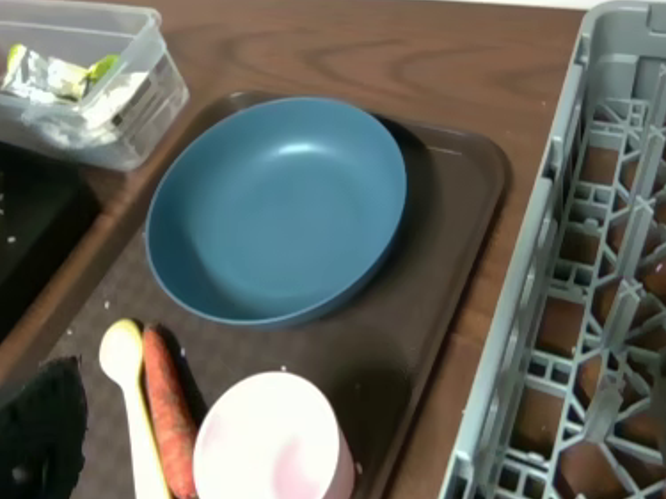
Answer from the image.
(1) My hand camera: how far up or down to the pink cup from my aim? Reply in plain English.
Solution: According to the wrist camera, the pink cup sits relative to the claw's center line at 16.7 cm down.
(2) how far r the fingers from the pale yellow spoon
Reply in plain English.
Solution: Straight-line range from the fingertips to the pale yellow spoon: 38.5 cm.
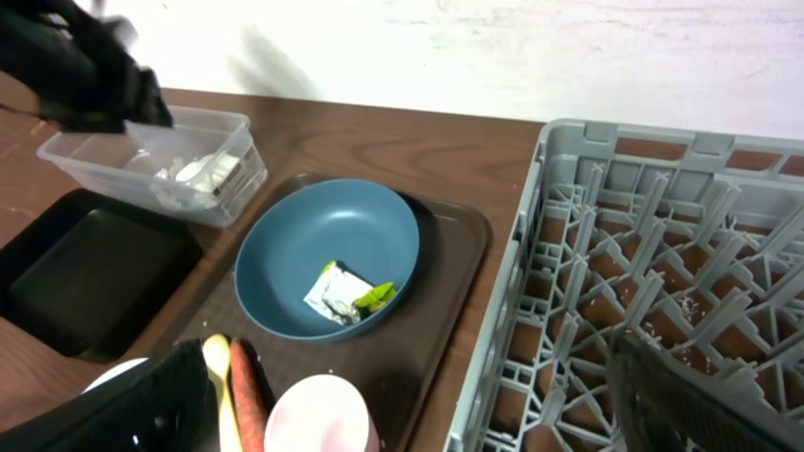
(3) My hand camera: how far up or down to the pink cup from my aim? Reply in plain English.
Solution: According to the wrist camera, the pink cup sits relative to the claw's center line at 17.7 cm down.
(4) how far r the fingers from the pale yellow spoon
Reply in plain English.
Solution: Straight-line range from the fingertips to the pale yellow spoon: 39.7 cm.
